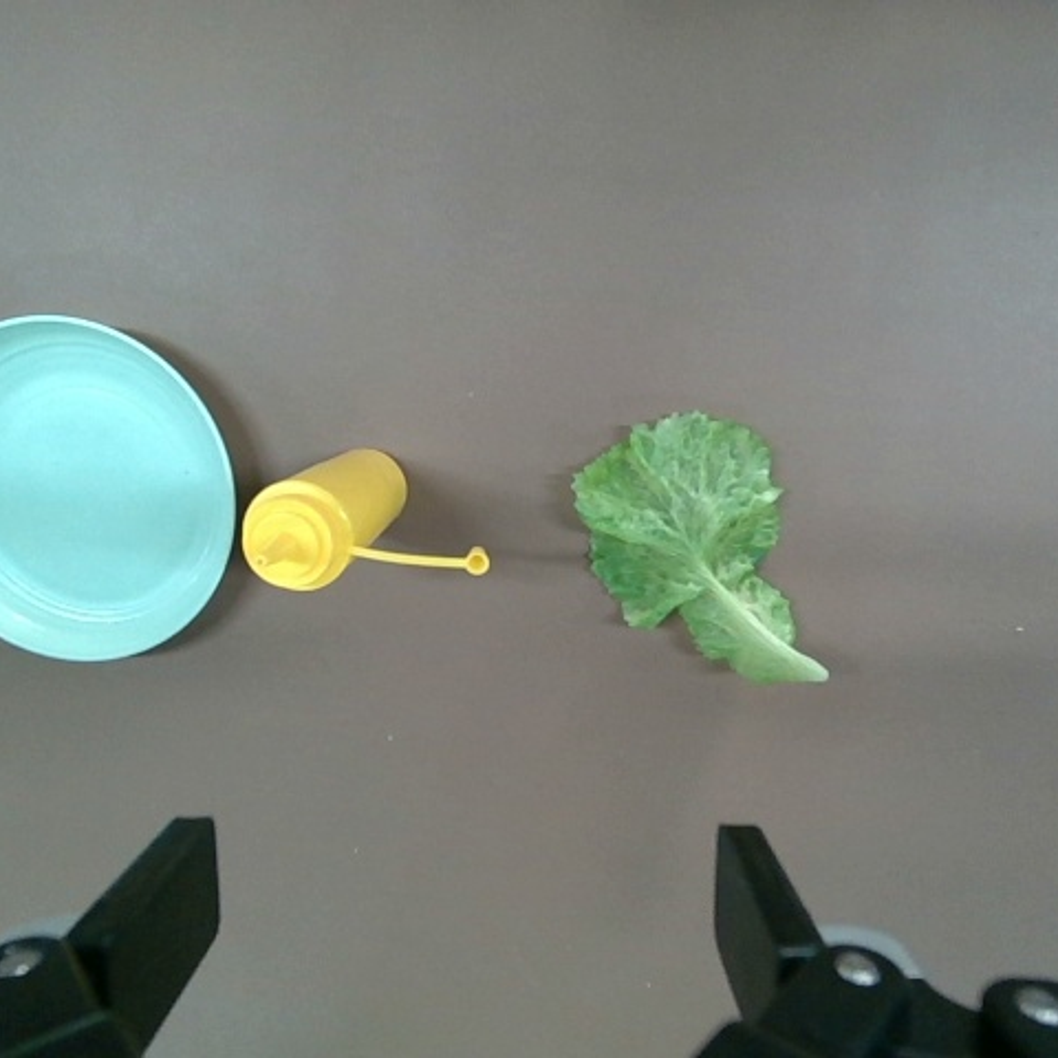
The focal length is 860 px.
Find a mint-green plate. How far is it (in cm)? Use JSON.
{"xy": [67, 490], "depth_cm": 50.3}
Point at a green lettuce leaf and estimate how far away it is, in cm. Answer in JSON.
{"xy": [679, 512], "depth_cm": 47.2}
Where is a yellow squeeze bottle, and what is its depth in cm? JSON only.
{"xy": [316, 519], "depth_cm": 35.1}
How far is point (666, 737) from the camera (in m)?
0.521
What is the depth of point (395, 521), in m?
0.501
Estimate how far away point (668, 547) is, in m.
0.474
